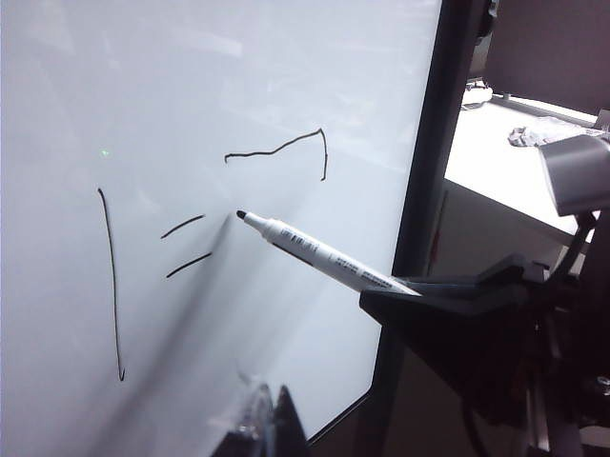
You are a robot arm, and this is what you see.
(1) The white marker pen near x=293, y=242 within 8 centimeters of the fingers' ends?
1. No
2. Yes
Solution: 1.
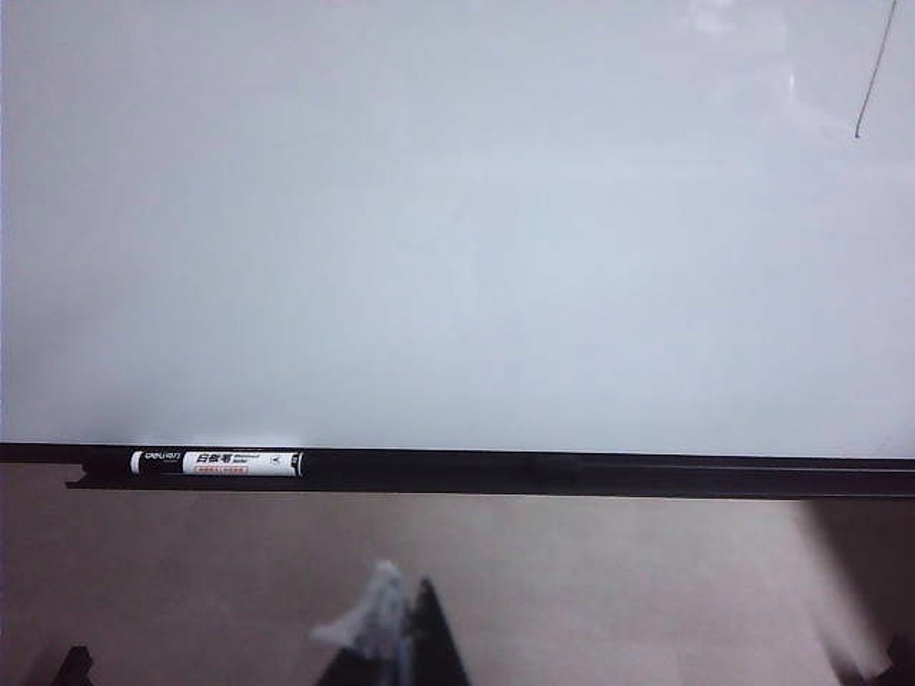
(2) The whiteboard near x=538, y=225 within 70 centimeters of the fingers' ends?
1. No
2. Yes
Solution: 2.
